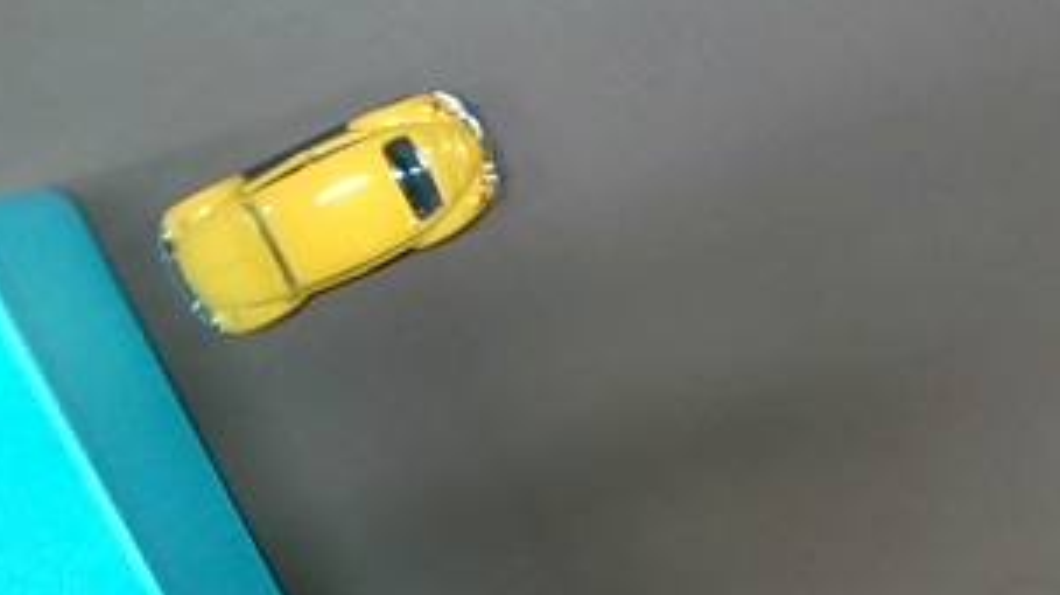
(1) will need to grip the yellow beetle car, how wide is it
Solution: Looks like 1.7 inches.
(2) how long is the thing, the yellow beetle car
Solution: Best guess, 4.2 inches.
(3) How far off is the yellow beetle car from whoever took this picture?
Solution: Roughly 16.2 inches from the viewpoint.
